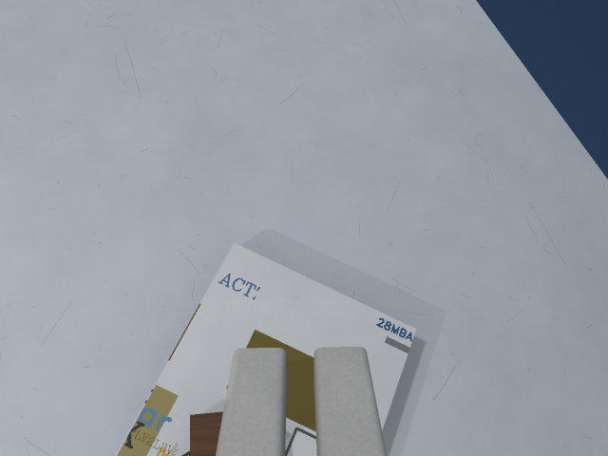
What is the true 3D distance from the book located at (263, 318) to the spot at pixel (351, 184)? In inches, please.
Estimated: 4.8 in.

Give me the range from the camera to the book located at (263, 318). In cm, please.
It's roughly 29.1 cm from the lens.

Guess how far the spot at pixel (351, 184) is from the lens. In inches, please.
It's about 13.9 in away.

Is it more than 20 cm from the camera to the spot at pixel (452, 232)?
Yes.

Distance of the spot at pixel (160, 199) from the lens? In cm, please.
About 32.7 cm.

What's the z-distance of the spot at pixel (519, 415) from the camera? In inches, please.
It's 12.0 in away.

